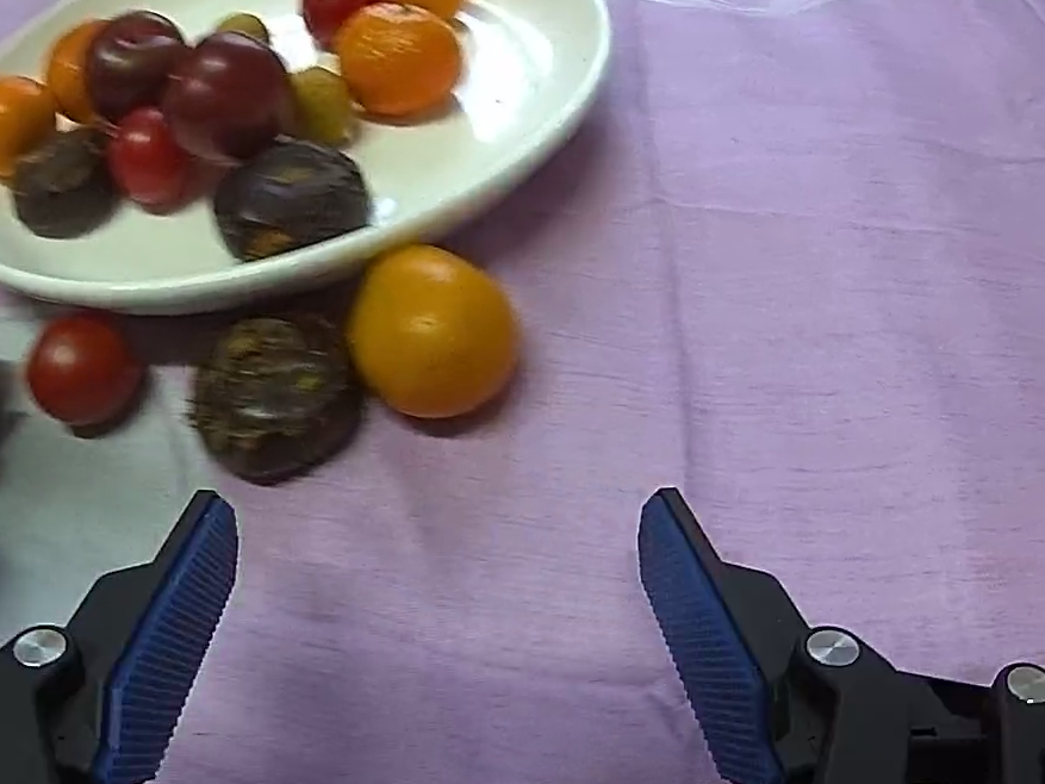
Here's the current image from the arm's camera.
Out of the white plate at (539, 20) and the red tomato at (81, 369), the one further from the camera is the white plate.
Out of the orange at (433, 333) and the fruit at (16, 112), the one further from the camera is the fruit.
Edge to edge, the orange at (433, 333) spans 3.9 cm.
